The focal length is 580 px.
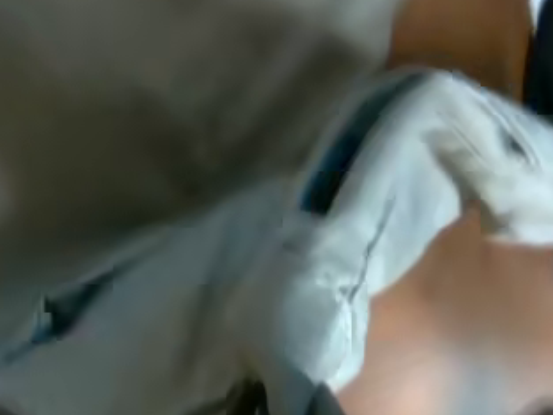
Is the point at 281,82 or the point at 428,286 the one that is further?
the point at 428,286

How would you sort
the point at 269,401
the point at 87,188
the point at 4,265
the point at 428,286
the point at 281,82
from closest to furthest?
the point at 269,401 → the point at 4,265 → the point at 87,188 → the point at 281,82 → the point at 428,286

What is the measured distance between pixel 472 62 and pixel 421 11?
0.280 ft

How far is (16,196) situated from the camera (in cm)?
26.4

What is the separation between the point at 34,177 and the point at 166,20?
4.51 inches

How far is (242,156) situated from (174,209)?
5.8 centimetres

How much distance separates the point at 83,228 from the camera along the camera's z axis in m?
0.283

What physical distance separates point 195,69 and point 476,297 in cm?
34.6

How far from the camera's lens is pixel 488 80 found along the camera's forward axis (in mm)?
554

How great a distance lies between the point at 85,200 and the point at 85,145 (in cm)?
2.7

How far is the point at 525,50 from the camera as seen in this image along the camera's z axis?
60.5cm

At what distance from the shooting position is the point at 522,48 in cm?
59.9

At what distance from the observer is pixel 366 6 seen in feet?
1.420

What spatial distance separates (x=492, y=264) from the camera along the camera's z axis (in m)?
0.547

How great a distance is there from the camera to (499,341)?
55.4 cm

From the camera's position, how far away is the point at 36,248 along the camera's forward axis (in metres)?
0.268

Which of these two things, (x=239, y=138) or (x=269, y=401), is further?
(x=239, y=138)

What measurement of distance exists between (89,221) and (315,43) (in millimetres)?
201

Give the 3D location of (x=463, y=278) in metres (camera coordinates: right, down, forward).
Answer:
(0.169, 0.064, 0.515)

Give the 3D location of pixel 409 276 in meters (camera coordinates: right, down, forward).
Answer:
(0.107, 0.056, 0.462)

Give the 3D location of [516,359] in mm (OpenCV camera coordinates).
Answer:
(244, 154, 576)

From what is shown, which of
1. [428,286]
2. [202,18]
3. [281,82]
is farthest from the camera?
[428,286]
